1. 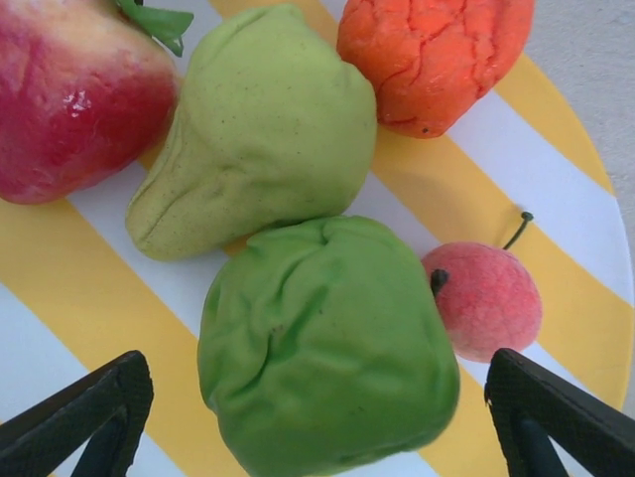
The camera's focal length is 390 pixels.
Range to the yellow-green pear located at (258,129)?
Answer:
Approx. 9.3 centimetres
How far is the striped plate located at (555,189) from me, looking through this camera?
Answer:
Approx. 15.7 centimetres
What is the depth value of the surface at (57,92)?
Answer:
Approx. 10.2 centimetres
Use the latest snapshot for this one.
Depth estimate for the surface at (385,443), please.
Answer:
Approx. 8.6 centimetres
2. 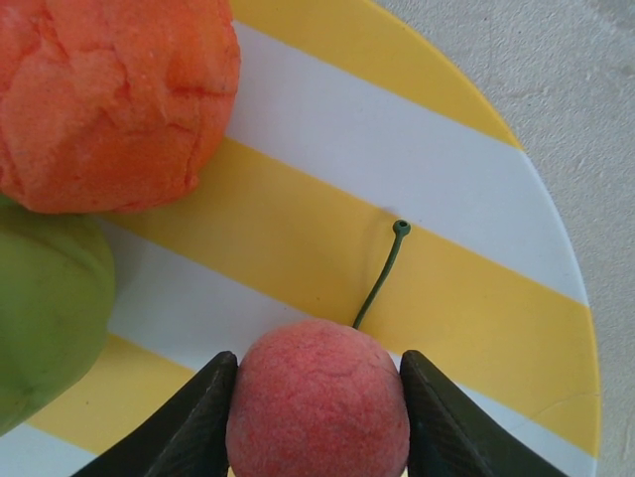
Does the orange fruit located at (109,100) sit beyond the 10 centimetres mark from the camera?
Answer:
No
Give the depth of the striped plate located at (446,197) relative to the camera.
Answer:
Approx. 10.3 centimetres
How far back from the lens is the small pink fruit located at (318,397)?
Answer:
Approx. 7.4 centimetres
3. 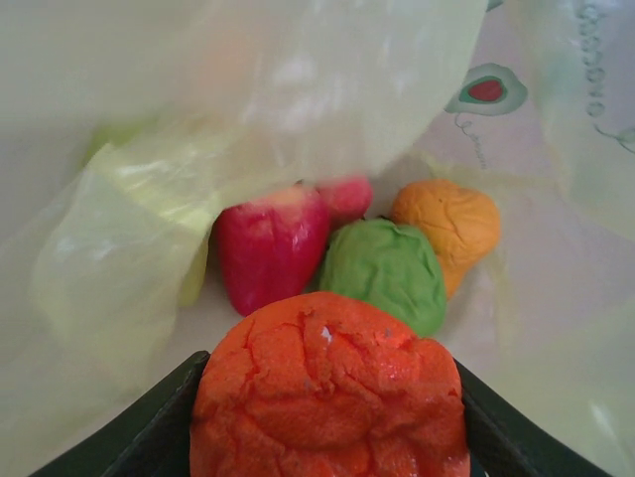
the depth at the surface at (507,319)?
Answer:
Approx. 29.0 centimetres
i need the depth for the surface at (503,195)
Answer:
Approx. 32.8 centimetres
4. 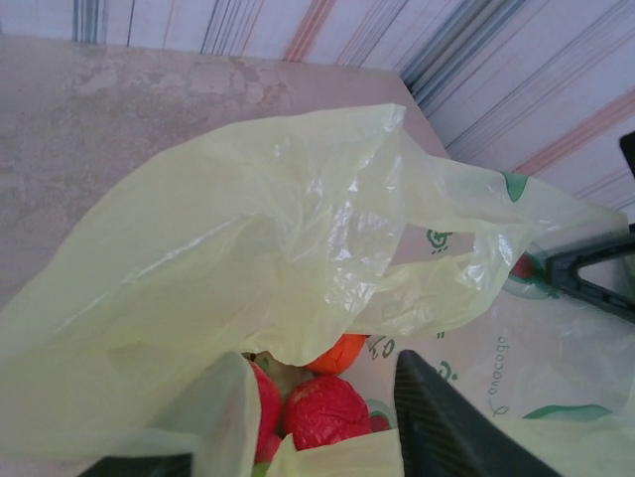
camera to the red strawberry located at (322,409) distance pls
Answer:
Approx. 29.5 centimetres
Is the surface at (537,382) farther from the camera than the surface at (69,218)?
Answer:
No
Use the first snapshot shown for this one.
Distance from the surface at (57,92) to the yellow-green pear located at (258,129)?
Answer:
Approx. 5.8 centimetres
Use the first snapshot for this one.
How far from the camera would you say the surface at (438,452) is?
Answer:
Approx. 14.4 centimetres
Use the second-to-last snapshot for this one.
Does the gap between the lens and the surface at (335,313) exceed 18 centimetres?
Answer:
No
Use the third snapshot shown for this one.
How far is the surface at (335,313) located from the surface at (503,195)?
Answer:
Approx. 29.1 centimetres
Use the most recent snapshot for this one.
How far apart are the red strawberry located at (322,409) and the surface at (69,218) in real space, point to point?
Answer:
Approx. 25.2 centimetres
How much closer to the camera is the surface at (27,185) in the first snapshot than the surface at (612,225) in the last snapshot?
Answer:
9.2 centimetres
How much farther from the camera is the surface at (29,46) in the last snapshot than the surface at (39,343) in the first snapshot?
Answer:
22.6 centimetres
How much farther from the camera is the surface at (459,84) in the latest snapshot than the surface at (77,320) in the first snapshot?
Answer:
54.6 centimetres
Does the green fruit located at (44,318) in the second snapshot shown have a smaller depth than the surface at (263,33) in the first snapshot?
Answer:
Yes
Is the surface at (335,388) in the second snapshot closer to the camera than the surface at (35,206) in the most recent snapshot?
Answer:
Yes
